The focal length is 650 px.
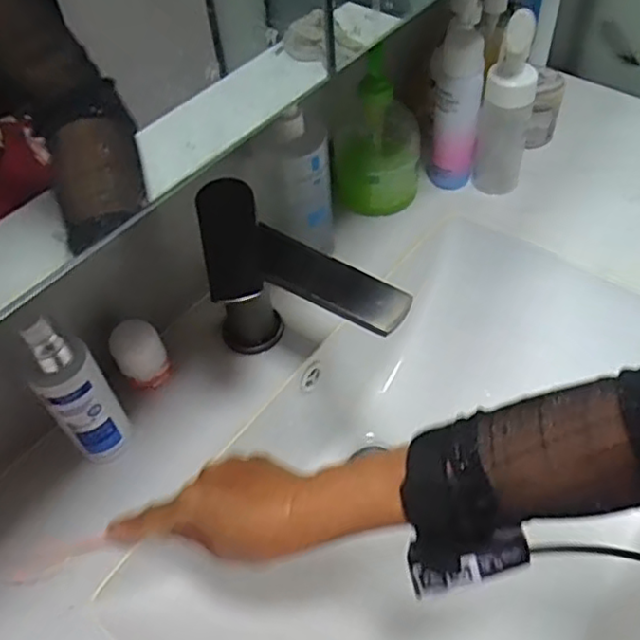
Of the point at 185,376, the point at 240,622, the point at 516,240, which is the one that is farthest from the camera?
the point at 516,240

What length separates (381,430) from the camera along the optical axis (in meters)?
0.654

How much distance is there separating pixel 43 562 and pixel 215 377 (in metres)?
0.180

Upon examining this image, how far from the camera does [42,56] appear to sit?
47.4 cm

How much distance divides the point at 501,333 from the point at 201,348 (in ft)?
0.944

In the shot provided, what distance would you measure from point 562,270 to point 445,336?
5.10 inches

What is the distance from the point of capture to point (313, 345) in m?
0.576

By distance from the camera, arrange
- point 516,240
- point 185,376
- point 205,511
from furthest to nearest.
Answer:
point 516,240, point 185,376, point 205,511

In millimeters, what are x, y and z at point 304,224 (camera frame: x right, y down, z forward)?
(-13, -85, 574)

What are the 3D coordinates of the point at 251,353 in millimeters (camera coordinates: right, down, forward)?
(-59, 28, 567)

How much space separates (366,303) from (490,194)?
0.309m

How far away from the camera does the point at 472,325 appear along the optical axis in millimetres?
638

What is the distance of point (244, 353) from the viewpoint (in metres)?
0.565

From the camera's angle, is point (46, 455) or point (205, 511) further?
point (46, 455)

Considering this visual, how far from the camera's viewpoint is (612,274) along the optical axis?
602mm

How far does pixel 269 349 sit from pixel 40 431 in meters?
0.192

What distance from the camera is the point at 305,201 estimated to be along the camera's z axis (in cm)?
55.6

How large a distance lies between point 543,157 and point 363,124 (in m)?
0.210

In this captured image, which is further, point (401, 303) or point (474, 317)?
point (474, 317)

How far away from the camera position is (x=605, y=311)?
0.595m

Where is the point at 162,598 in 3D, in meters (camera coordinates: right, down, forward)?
(-0.114, 0.202, 0.487)

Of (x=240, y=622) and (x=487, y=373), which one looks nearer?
(x=240, y=622)

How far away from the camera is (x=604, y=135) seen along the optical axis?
2.404ft
